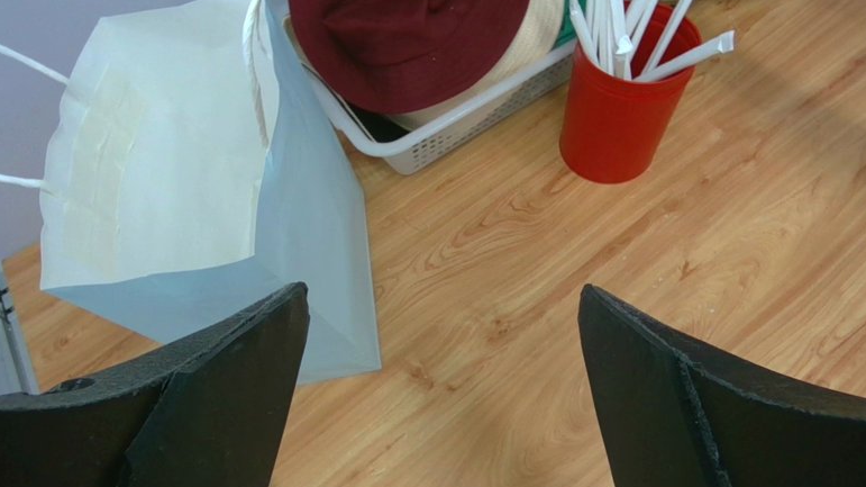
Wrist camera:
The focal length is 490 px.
How much more must the gripper move forward for its fingers to be level with the bag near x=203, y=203?
21.5cm in the pointing direction.
Say whether the arm needs to shift left or right to align with the bag.
The answer is left.
